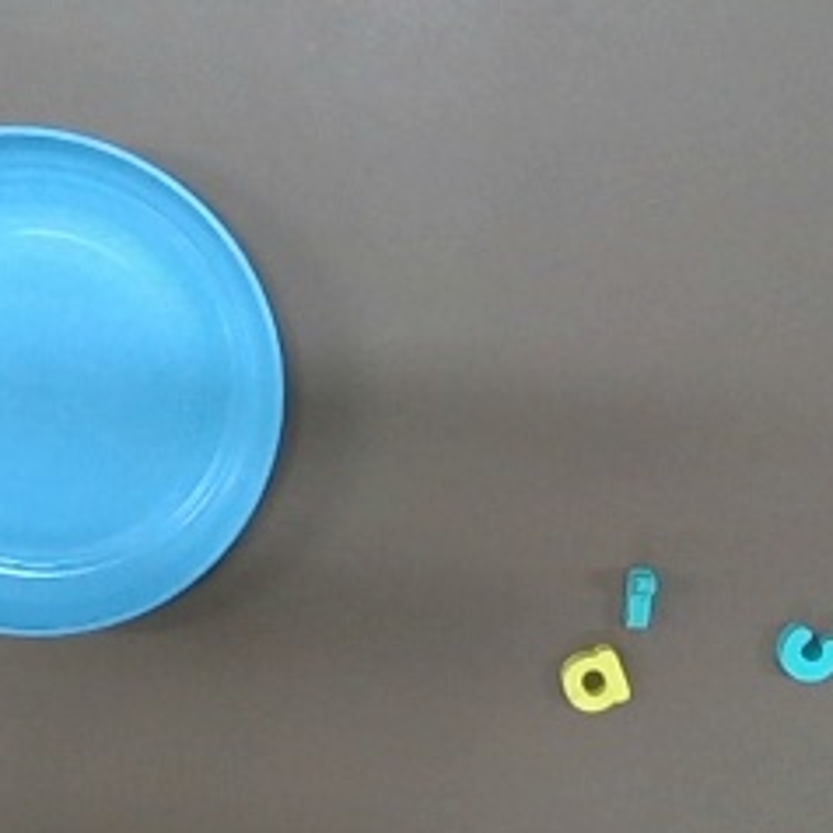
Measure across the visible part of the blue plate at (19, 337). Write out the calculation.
True span: about 19.7 cm
Edge pixels: (2, 632), (47, 130)
Span in the image = sqrt((47 - 2)^2 + (632 - 130)^2) = 504 px
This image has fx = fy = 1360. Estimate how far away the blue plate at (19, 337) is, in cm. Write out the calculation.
Depth = focal length * true span / span in the image = 1360 * 19.7 / 504 = 53.2 cm
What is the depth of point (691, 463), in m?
0.547
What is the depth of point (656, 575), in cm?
55.5
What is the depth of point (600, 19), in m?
0.515
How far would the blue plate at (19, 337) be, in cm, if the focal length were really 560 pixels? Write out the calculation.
Depth = focal length * true span / span in the image = 560 * 19.7 / 504 = 21.9 cm
